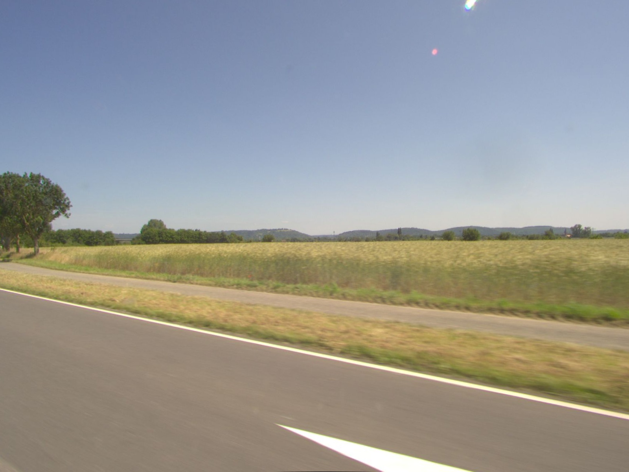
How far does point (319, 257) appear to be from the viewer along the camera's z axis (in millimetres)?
15247

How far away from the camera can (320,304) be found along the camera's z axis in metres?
10.8

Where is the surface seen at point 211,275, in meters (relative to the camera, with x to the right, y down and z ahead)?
(-5.00, 1.85, 18.82)

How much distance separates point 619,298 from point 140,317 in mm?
11269

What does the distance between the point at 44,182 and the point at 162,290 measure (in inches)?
1596

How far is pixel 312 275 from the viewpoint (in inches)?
592

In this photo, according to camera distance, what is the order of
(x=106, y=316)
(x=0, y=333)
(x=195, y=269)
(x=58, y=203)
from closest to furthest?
(x=0, y=333) → (x=106, y=316) → (x=195, y=269) → (x=58, y=203)

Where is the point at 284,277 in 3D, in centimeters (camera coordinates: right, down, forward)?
(-125, 163, 1589)

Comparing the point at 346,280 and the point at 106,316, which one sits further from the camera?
the point at 346,280

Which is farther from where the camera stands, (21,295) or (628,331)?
(21,295)

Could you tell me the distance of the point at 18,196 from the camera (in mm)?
41296

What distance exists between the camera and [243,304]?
10.1 metres

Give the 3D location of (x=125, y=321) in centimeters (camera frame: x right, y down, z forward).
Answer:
(-391, 170, 806)

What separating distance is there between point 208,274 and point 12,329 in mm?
11922

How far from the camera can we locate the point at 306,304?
10.7 meters

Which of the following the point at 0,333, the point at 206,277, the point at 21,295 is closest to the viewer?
the point at 0,333

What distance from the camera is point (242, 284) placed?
15145 mm

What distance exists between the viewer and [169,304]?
9971mm

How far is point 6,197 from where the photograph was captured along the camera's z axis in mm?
43071

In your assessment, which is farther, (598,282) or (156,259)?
(156,259)

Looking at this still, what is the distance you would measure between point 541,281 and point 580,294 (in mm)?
1334

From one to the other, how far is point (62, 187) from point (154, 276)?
3433 centimetres

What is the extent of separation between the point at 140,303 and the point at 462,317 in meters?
8.13
